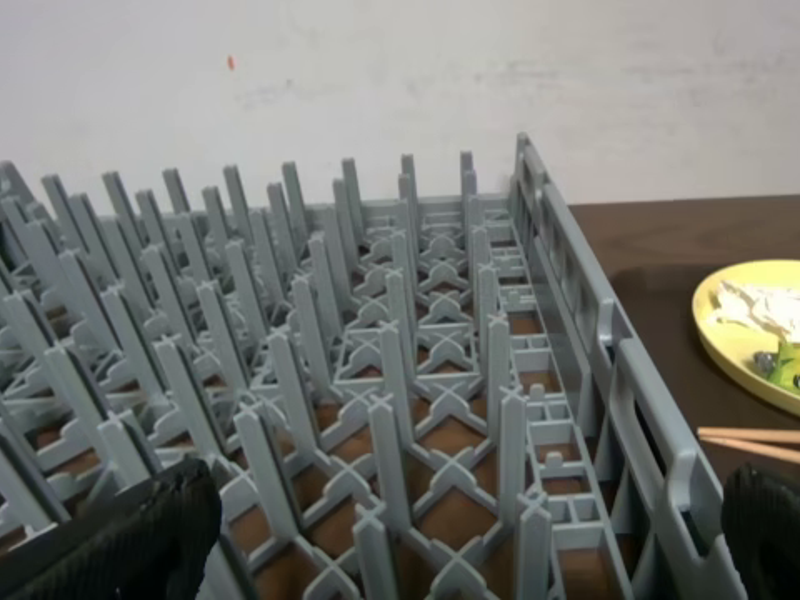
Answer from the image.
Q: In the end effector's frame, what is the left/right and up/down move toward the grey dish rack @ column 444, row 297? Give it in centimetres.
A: Left by 1.6 centimetres and down by 10.7 centimetres
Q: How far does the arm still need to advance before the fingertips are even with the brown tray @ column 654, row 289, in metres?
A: 0.334 metres
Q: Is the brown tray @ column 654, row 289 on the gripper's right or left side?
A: Right
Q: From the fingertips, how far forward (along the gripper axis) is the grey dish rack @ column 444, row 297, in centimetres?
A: 30.1 centimetres
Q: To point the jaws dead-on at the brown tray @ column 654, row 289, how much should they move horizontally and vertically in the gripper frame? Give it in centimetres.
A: Right by 15.6 centimetres and down by 11.5 centimetres
